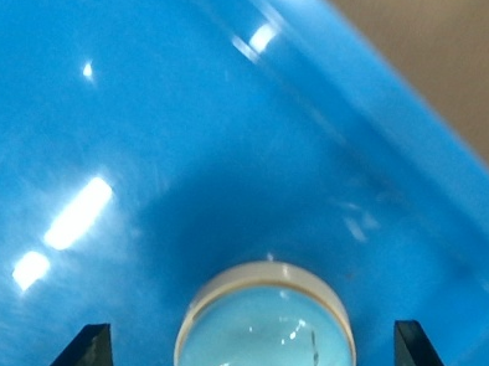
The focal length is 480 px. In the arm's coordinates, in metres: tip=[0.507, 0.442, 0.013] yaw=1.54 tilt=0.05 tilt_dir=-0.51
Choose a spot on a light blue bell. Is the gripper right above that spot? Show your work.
Light blue bell: pixel (266, 352)
Going straight down, the gripper lands at: (252, 331)
Gap right in the picture: about 0.005 m
Gap up in the picture: about 0.003 m
Picture right, in the arm's axes = (cos(yaw), sin(yaw)) = (cos(1.54), sin(1.54)) = (0.031, 1.000)
Picture up, in the arm's axes = (-sin(yaw), cos(yaw)) = (-1.000, 0.031)
Move = gap right * picture right + gap up * picture up = 0.005 * (0.031, 1.000) + 0.003 * (-1.000, 0.031) = (-0.003, 0.005) m
Goal = tip + move = (0.507, 0.442) + (-0.003, 0.005) = (0.504, 0.447) m
Length of the move = sqrt((-0.003)^2 + 0.005^2) = 0.006 m
Lined up (within 0.02 m)? 0.006 < 0.02, so yes
